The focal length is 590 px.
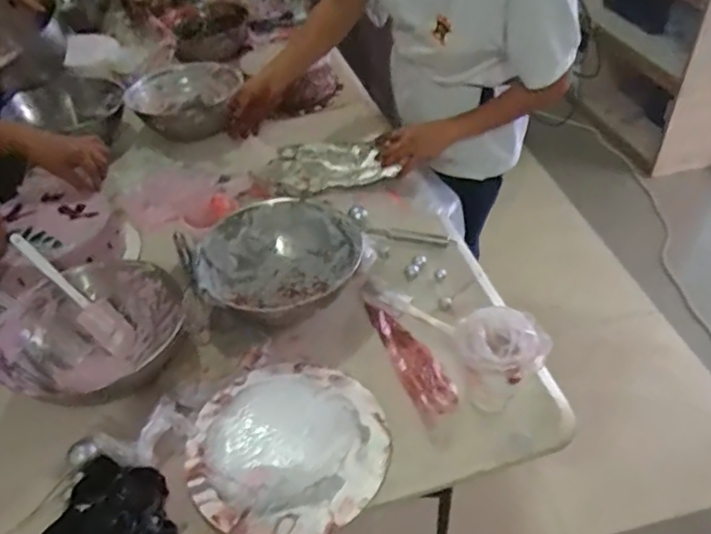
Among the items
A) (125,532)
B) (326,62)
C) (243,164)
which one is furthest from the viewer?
(326,62)

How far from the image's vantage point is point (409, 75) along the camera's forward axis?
1.085m

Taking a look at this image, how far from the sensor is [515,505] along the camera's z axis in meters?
1.370

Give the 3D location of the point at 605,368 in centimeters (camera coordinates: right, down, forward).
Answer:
(68.3, 27.9, 157.6)

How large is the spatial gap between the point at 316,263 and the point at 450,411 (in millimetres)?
346

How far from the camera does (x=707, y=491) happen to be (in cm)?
136.8

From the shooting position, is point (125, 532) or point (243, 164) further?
point (243, 164)

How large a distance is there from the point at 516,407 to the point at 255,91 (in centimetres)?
72.0

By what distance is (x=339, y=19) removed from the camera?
3.729 ft

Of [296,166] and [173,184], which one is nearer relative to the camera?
[173,184]

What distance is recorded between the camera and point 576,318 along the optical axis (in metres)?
1.674

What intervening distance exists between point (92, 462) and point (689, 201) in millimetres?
2275

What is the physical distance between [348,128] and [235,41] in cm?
48.6

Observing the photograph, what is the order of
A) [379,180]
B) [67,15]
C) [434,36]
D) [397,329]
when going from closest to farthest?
1. [397,329]
2. [434,36]
3. [379,180]
4. [67,15]

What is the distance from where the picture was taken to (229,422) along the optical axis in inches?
29.82

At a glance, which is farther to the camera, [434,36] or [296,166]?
[296,166]

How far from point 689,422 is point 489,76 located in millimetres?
1073

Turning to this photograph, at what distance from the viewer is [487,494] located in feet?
4.489

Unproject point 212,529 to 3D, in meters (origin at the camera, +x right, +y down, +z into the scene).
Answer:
(-0.160, 0.295, 0.653)

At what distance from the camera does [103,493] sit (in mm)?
681

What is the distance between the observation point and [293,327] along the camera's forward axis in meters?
0.864

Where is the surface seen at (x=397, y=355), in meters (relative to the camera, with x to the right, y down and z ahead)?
(0.059, 0.122, 0.804)

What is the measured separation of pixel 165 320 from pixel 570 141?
2003 mm
